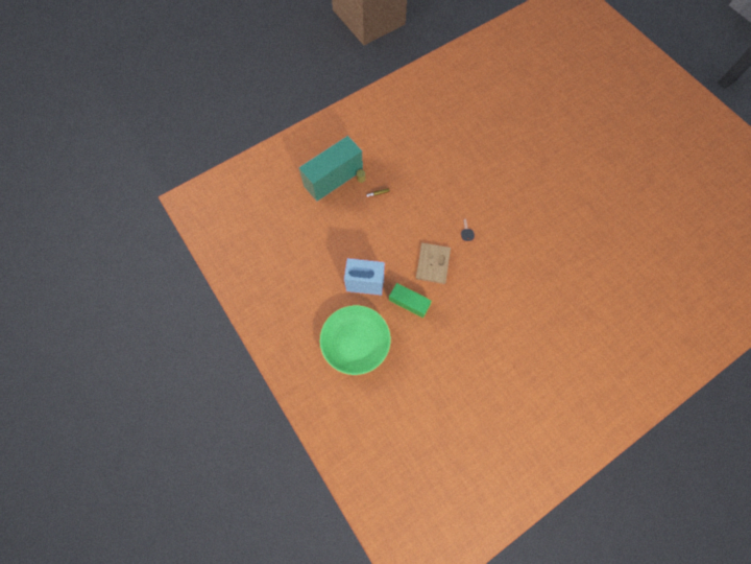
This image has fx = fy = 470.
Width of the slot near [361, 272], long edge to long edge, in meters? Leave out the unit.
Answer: 0.02
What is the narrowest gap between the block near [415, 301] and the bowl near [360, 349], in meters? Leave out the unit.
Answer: 0.04
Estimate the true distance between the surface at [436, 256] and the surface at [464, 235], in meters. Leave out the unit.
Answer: 0.08
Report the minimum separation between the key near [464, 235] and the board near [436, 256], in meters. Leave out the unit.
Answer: 0.03
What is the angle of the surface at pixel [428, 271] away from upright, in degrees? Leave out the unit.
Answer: 89
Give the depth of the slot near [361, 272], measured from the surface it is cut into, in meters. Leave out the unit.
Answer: 0.02
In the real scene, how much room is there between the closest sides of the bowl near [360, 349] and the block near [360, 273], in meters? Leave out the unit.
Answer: 0.03
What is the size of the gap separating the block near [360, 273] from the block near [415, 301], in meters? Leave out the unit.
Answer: 0.02
